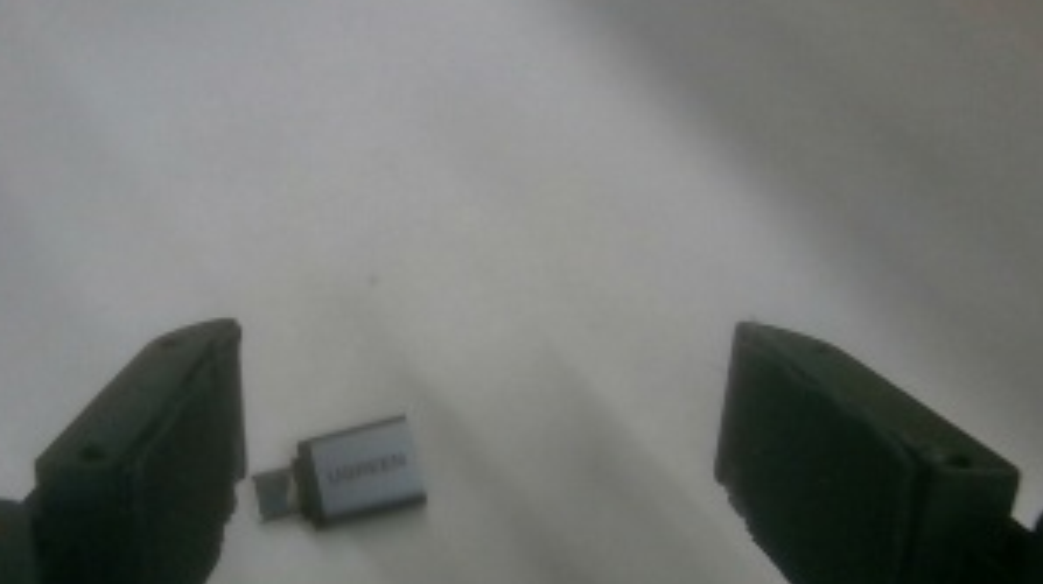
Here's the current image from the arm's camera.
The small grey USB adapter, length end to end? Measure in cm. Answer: 2.6
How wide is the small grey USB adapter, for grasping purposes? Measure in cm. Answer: 1.3
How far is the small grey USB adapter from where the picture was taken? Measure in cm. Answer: 11.9
